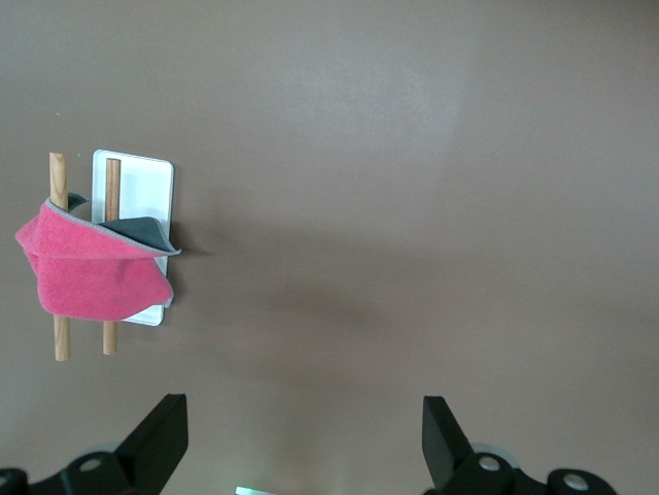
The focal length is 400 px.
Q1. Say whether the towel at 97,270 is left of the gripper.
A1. Yep

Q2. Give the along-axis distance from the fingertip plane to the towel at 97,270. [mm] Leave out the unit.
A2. 291

